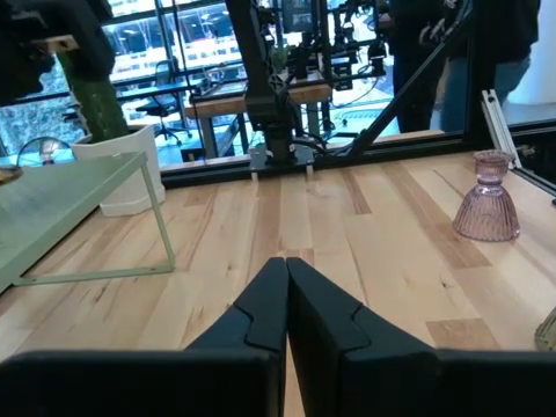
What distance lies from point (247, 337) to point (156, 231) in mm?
573

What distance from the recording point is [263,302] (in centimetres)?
7.5

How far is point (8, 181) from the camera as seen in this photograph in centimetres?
37.9

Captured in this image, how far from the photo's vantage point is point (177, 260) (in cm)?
50.1

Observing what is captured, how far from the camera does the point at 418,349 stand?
59 mm

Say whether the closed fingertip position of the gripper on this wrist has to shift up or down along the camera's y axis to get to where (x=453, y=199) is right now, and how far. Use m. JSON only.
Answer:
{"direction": "up", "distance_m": 0.033}

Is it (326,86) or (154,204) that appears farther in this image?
(326,86)

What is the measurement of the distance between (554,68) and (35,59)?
170.84 inches

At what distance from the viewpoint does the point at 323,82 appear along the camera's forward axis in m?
2.162

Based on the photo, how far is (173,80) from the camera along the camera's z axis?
431.8cm

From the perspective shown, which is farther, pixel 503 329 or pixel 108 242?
pixel 108 242

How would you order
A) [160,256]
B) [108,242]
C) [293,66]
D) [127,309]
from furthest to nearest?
[293,66] > [108,242] > [160,256] > [127,309]

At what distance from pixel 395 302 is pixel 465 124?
0.498 metres

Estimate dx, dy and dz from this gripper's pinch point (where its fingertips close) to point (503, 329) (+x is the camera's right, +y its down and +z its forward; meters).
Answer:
(0.185, 0.081, 0.212)

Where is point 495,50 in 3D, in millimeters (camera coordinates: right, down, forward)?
(367, -268, 659)

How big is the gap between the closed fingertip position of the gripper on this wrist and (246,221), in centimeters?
48.0

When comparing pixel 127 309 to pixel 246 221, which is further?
pixel 246 221

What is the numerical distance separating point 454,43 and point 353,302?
2.327ft

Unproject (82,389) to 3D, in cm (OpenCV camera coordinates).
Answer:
(-1.9, 1.7, 3.4)

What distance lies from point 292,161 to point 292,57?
2.051 metres

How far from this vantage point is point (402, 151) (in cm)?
73.9

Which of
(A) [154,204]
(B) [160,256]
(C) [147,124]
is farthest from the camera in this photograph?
(C) [147,124]

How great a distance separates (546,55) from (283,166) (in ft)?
12.609

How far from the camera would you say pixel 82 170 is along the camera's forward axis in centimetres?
37.6

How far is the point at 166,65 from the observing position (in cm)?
427.4

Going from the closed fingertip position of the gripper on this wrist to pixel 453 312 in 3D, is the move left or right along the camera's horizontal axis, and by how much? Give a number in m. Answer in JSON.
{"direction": "right", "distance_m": 0.155}

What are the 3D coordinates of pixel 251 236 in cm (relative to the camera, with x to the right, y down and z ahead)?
(-3.8, 4.0, 53.4)
